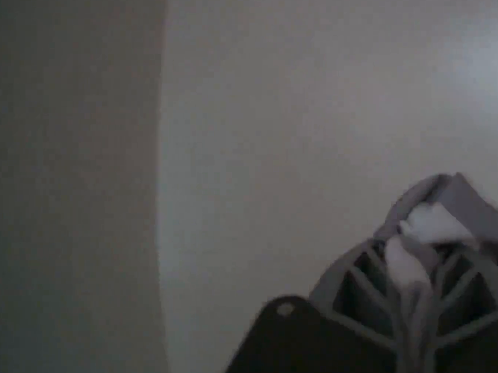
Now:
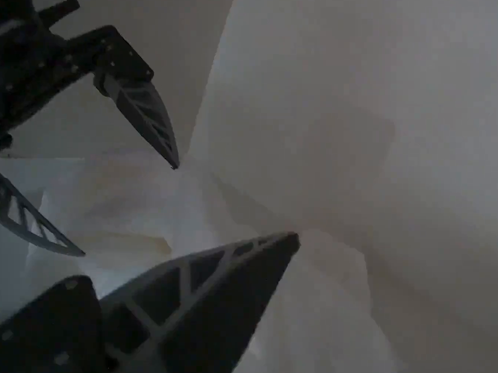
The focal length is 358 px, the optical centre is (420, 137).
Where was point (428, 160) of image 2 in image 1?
hidden
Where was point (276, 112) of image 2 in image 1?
[257, 300]
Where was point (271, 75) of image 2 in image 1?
[234, 257]
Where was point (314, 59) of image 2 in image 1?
[281, 221]
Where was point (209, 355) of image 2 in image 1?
on the gripper
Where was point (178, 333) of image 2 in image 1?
on the gripper
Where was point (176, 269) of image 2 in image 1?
on the gripper
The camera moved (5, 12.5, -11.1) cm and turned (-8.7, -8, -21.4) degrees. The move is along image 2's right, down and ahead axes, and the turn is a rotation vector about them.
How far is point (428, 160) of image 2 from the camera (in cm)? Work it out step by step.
In image 1: hidden, so can't triangulate
Estimated depth ≈ 59.7 cm
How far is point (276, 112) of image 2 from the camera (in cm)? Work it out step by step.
In image 1: (257, 300)
Lens distortion: too large to triangulate
Estimated depth ≈ 70.4 cm
